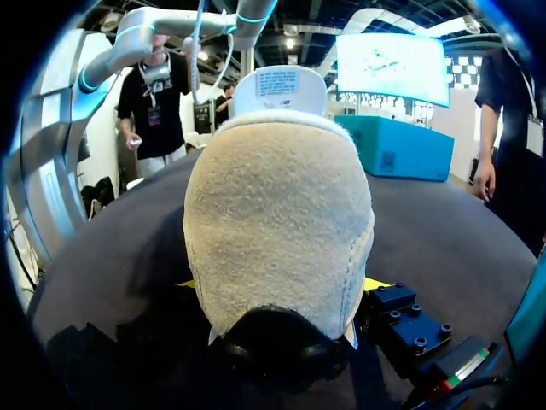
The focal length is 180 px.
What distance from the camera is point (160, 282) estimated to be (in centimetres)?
12.9

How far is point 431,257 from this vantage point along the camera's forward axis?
14.7 centimetres

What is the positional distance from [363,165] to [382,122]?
0.423 feet

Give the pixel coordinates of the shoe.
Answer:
(277,222)

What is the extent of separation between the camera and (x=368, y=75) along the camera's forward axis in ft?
3.658

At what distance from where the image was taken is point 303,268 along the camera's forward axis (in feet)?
0.178

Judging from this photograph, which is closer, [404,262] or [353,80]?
[404,262]

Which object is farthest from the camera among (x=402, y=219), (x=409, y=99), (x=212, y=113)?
(x=212, y=113)

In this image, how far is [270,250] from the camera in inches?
2.10

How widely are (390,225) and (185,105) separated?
192.62 inches

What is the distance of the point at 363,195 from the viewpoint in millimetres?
61

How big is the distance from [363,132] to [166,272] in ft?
1.603

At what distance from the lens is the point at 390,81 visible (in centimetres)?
101.1

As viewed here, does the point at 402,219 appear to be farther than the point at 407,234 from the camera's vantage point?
Yes

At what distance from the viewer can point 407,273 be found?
135mm

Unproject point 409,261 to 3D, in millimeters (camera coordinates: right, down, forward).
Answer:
(129, 54, 149)

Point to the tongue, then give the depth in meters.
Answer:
(281, 84), 0.117 meters

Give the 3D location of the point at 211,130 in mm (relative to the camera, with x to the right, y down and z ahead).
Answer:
(-1886, -2034, 3996)

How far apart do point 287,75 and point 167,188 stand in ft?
1.160
